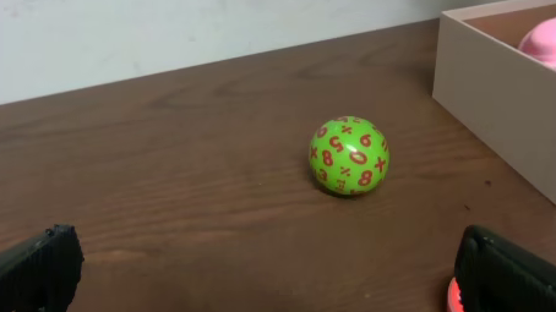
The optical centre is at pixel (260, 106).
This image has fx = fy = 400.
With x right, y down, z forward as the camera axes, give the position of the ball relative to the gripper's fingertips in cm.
(6.8, 0.6, 21.4)

